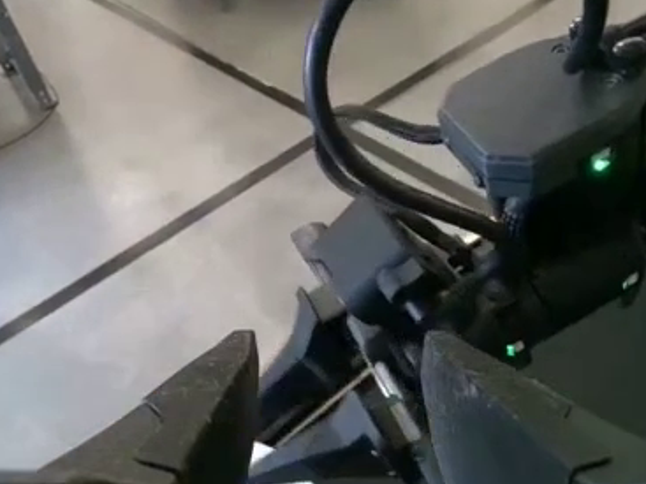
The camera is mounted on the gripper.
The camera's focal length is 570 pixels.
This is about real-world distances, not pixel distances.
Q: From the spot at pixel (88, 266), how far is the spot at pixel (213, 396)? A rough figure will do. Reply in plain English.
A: Just about 7 feet.
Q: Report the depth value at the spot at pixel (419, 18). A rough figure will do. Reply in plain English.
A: Estimated at 10 feet.
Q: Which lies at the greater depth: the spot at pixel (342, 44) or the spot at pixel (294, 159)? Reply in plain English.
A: The spot at pixel (342, 44) is farther.
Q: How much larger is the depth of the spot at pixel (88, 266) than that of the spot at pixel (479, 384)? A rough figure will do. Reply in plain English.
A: The spot at pixel (88, 266) is 6 feet farther back.
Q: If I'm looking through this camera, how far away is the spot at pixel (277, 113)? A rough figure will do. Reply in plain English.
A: Around 8 feet.
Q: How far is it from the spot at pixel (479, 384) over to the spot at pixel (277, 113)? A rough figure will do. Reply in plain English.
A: Close to 8 feet.
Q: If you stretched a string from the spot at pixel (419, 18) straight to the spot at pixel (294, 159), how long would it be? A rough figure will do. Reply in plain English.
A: About 4 feet apart.
